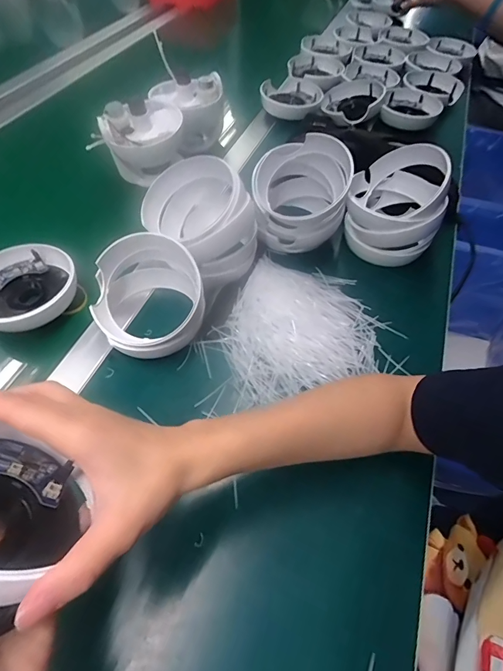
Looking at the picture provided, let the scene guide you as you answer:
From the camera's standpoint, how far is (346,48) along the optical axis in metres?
0.87

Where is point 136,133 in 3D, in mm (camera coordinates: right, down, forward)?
(-168, -294, 549)

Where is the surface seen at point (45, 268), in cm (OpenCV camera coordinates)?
(-25.1, -8.1, 45.9)

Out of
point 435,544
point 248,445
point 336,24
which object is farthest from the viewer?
point 336,24

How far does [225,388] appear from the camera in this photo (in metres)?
0.39

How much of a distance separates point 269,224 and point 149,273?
165mm

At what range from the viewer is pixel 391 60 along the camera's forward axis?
2.715ft

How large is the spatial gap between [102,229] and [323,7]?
114.8 centimetres

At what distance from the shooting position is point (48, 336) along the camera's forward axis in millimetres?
449

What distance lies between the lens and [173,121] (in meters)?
0.56

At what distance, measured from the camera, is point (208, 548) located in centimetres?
31.4

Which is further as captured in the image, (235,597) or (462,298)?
(462,298)

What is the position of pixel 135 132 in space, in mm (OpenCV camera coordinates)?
(-170, -297, 552)

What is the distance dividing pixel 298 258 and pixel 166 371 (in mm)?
236

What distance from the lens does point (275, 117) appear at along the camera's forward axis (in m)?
0.71

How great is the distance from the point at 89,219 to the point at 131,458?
609 millimetres

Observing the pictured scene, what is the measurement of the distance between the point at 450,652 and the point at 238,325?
0.35 meters

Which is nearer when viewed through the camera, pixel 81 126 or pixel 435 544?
pixel 435 544

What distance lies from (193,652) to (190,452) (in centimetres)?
16.9

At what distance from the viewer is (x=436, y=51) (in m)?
0.89

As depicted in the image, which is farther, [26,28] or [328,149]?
[26,28]

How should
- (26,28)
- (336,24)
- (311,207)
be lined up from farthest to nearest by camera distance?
(26,28)
(336,24)
(311,207)

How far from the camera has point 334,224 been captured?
48.8 centimetres
